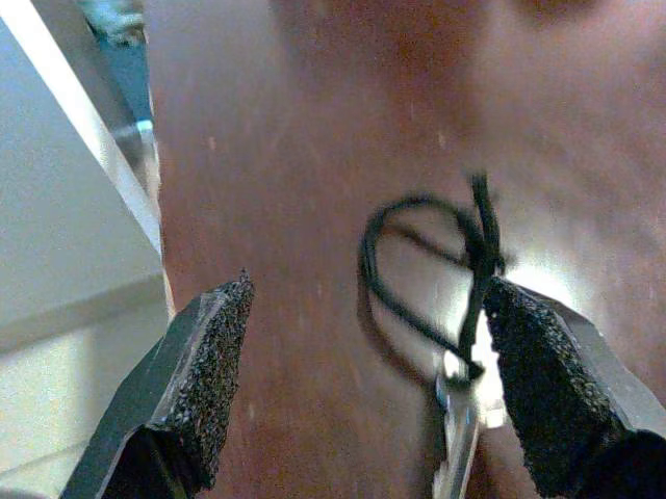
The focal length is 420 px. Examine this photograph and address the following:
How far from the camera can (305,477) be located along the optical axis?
10.5cm

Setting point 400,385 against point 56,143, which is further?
point 56,143

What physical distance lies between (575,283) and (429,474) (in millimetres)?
77

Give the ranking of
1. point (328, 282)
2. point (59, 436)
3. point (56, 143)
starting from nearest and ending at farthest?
1. point (328, 282)
2. point (56, 143)
3. point (59, 436)

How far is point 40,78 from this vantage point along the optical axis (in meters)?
0.535

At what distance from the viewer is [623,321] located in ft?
0.419

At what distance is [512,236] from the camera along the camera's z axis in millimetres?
147

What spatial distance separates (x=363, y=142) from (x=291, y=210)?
0.156ft

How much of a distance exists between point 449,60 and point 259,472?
208 millimetres

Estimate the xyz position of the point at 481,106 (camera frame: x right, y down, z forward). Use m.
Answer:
(0.068, -0.063, 0.194)

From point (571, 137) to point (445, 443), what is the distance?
13.6cm

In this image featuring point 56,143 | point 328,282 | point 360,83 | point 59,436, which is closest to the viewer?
point 328,282

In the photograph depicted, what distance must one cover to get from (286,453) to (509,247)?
0.317 feet

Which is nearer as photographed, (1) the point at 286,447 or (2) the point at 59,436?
(1) the point at 286,447

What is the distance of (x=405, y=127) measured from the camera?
189mm

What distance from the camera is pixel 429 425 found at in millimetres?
112

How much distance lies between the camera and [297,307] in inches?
5.35

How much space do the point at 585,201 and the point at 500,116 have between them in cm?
5.6

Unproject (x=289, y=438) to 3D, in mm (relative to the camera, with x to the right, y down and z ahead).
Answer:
(-12, 51, 111)

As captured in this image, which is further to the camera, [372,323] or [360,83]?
[360,83]

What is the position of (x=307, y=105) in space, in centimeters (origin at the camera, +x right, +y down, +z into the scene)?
(-1.3, -6.7, 20.6)

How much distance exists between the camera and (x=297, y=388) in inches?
4.70

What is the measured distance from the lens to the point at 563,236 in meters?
0.146
